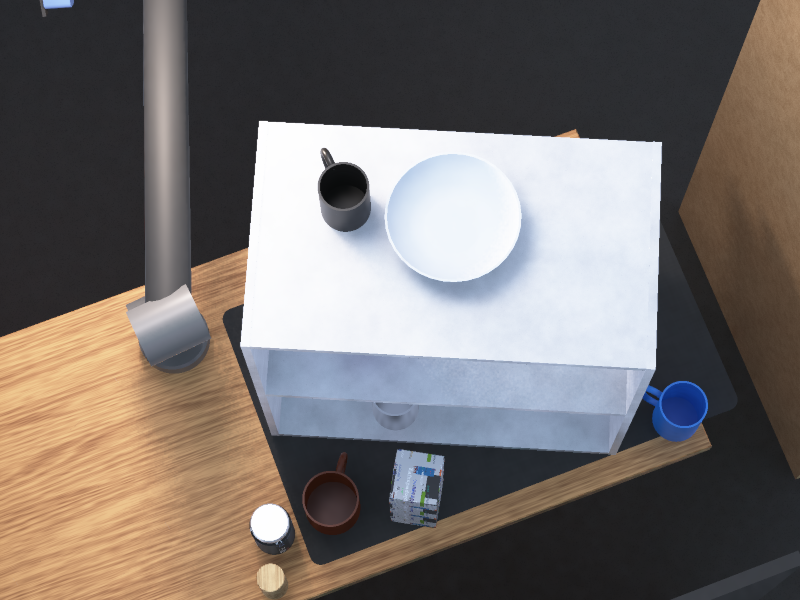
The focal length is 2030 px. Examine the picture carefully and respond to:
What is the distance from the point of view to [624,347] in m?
2.572

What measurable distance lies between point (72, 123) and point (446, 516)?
4.601ft

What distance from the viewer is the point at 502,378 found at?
284.0 cm

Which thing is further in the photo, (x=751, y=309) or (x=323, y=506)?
(x=751, y=309)

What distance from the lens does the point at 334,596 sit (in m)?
3.801

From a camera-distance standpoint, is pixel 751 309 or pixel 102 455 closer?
pixel 102 455

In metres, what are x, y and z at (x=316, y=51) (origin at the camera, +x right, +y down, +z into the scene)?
(-0.168, -0.501, 4.096)

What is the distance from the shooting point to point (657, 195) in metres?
2.625

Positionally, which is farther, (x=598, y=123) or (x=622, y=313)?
(x=598, y=123)

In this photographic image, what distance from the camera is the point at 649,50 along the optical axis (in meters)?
4.089

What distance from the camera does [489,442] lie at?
309.0cm

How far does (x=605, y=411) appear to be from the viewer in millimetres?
2825

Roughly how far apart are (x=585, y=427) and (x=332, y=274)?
65.6 cm

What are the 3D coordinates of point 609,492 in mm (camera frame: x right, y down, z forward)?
(397, 365, 3848)

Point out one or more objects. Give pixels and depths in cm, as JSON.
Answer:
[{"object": "mug", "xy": [343, 194], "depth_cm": 262.7}, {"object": "box", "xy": [416, 488], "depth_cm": 288.0}]

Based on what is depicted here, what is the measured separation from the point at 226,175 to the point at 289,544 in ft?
3.879

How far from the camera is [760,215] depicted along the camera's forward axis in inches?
135.30

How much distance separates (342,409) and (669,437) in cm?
49.9
